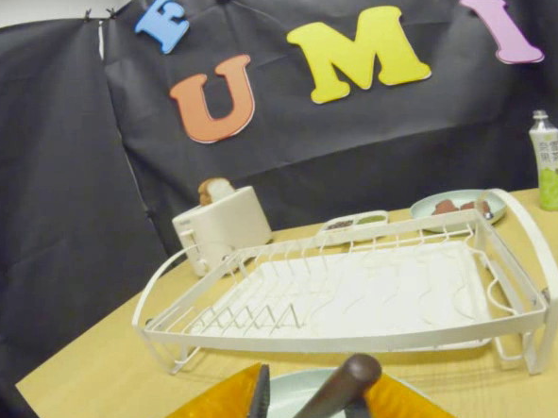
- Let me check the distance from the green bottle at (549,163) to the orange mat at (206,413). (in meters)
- Around 0.612 meters.
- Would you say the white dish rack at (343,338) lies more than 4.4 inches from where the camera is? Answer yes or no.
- Yes
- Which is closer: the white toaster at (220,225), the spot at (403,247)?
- The spot at (403,247) is nearer the lens.
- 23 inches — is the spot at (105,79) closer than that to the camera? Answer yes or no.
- No
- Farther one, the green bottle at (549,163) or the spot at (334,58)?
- The spot at (334,58) is more distant.
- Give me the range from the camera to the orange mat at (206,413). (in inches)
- Maybe 3.3 inches.
